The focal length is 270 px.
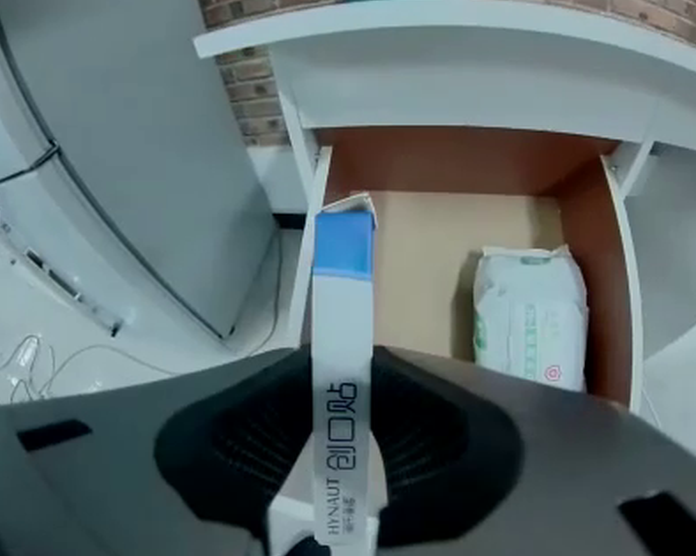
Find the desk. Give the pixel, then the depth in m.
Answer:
(529, 50), 0.109 m

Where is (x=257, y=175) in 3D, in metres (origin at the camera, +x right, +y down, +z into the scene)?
(-0.331, -0.359, 0.880)

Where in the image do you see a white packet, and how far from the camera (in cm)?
(536, 315), 23.8 cm

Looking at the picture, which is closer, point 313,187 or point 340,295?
point 340,295

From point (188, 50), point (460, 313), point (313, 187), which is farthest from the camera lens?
point (188, 50)

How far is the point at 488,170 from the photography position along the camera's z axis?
0.268m

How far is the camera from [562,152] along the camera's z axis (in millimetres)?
212

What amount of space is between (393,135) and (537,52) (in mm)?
141

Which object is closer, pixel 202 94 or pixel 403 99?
pixel 403 99

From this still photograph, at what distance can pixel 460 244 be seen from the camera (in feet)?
1.042

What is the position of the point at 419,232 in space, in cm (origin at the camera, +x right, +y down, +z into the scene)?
(8.9, -5.5, 32.2)

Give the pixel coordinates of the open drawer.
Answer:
(620, 270)

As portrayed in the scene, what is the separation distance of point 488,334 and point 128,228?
595 millimetres

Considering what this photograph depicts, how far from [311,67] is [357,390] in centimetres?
20.1

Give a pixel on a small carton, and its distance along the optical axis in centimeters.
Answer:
(338, 341), 10.7 centimeters

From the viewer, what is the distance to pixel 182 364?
2.651ft

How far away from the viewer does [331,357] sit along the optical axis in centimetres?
10.8

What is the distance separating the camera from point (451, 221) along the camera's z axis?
0.321 metres

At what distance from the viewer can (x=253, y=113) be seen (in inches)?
28.94

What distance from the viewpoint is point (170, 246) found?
0.536 meters

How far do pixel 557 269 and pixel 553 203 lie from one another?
0.376 feet
